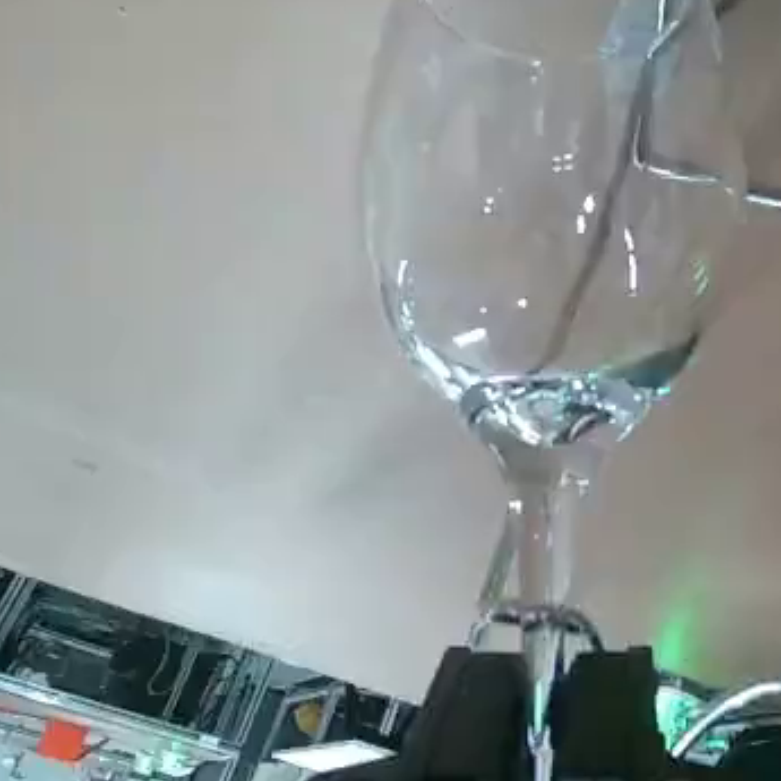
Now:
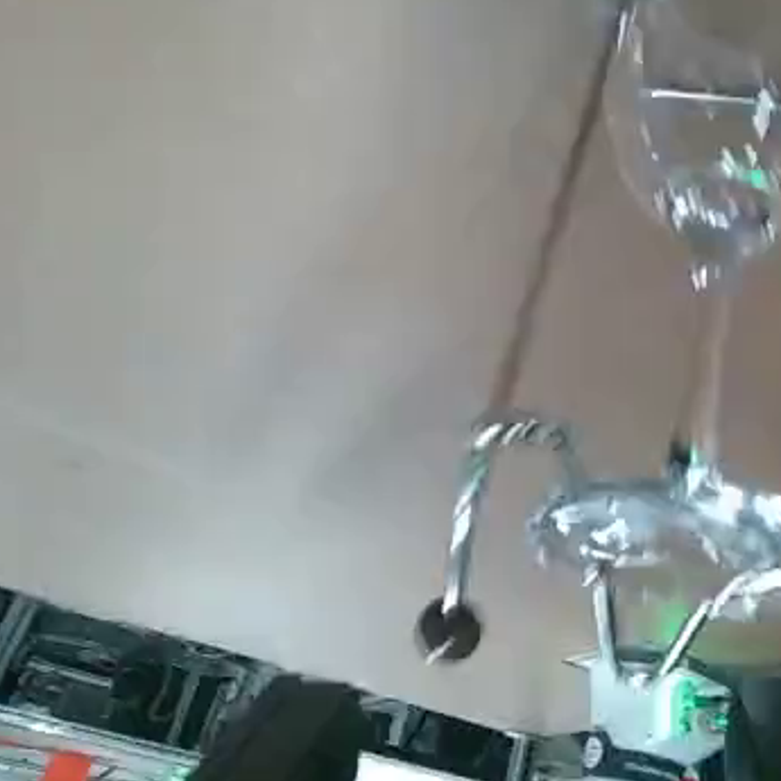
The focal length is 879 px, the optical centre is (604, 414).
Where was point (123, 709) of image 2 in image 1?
[120, 681]
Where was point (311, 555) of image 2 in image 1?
[313, 562]
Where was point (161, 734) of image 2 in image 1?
[158, 708]
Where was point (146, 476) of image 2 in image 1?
[154, 480]
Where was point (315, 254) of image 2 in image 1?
[331, 293]
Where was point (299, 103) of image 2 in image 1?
[323, 157]
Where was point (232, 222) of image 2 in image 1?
[250, 260]
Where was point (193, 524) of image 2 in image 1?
[199, 525]
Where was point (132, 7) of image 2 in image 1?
[163, 62]
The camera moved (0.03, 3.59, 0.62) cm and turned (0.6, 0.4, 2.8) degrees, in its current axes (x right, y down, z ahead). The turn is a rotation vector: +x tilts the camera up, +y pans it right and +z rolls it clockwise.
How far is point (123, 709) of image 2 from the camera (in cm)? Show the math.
In image 1: (120, 681)
Lens distortion: small
Without the rotation = (120, 681) rotated by (-0.6, -0.4, -2.8) degrees = (124, 716)
Disparity in y = 716 - 709 = 7 px, too small to triangulate
Depth: about 496.4 cm
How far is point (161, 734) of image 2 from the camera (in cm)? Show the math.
In image 1: (158, 708)
Lens distortion: small
Without the rotation = (158, 708) rotated by (-0.6, -0.4, -2.8) degrees = (164, 741)
Disparity in y = 741 - 734 = 7 px, too small to triangulate
Depth: about 499.4 cm
